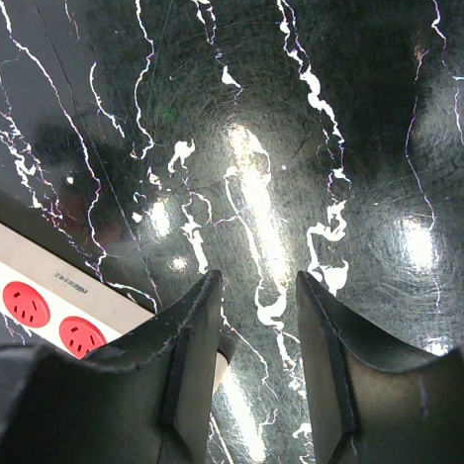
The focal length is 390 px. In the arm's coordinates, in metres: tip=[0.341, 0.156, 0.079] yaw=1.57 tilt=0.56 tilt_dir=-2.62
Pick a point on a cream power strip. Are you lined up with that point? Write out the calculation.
Cream power strip: at (24, 281)
Where the gripper would land: (296, 219)
Error right in the image ≈ -0.171 m
Error up in the image ≈ -0.050 m
Image right, in the arm's axes = (cos(yaw), sin(yaw)) = (cos(1.57), sin(1.57)) = (0.001, 1.000)
Image up, in the arm's axes = (-sin(yaw), cos(yaw)) = (-1.000, 0.001)
Move = error right · image right + error up · image up = -0.171 · (0.001, 1.000) + (-0.050) · (-1.000, 0.001) = (0.050, -0.171) m
Target = tip + move = (0.341, 0.156) + (0.050, -0.171) = (0.391, -0.015) m
Distance to move = √(0.050² + (-0.171)²) = 0.178 m
Lined up (within 0.02 m)? 0.178 ≥ 0.02, so no
